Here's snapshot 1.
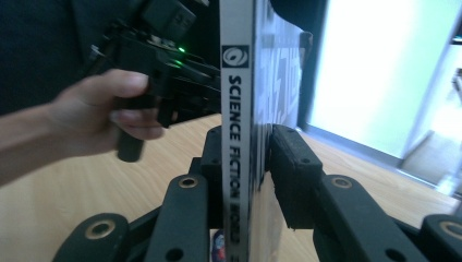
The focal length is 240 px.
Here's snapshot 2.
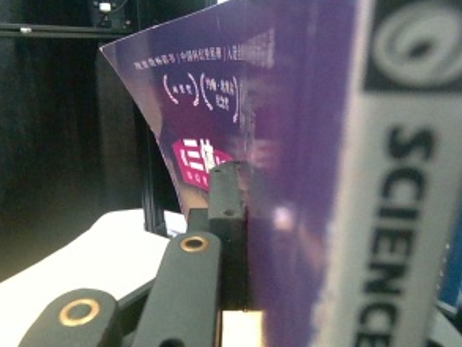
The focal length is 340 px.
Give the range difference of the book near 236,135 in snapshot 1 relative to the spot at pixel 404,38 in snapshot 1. roughly -54.9 in
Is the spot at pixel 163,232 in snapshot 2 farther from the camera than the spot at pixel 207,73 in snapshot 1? yes
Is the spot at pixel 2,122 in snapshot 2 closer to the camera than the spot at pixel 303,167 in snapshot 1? no
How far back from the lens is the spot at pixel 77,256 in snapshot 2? roughly 25.1 in
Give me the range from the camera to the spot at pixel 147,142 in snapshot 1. roughly 21.3 in
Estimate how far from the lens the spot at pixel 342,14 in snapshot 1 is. roughly 65.7 in
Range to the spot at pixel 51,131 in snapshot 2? roughly 52.3 in
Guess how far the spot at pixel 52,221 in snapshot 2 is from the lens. roughly 54.9 in
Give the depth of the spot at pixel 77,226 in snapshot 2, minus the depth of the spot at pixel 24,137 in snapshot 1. 51.8 in
